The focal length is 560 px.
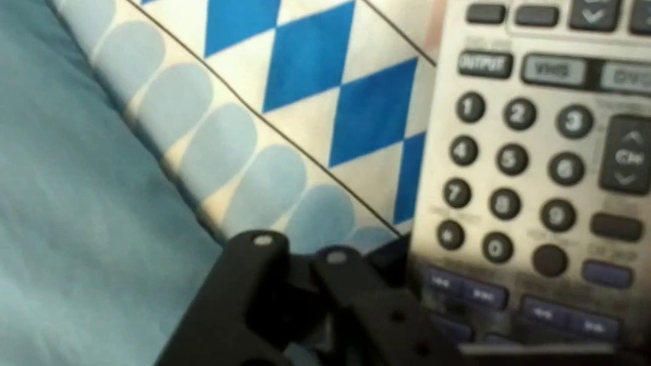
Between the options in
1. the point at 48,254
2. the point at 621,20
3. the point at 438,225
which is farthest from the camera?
the point at 48,254

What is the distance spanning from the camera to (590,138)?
95 millimetres

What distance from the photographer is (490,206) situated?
108 millimetres

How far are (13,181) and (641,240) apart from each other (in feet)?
0.451

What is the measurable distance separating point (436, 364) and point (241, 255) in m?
0.053

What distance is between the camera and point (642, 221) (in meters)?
0.093

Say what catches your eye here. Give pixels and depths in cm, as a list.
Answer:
- teal pillow (18, 176): 14.1 cm
- geometric-patterned bedspread (295, 47): 16.8 cm

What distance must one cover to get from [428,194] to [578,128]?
0.033 m

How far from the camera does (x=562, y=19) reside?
0.095m

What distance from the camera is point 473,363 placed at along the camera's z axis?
0.083m

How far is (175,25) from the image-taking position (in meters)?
0.171

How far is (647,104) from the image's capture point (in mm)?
90

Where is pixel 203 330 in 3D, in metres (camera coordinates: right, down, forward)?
(-0.021, 0.026, 0.101)

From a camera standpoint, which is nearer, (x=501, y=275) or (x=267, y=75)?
(x=501, y=275)

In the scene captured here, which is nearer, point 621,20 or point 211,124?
point 621,20

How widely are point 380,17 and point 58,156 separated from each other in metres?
0.095

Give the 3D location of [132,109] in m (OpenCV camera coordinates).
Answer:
(-0.058, -0.022, 0.172)

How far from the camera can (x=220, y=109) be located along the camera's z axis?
0.562 feet
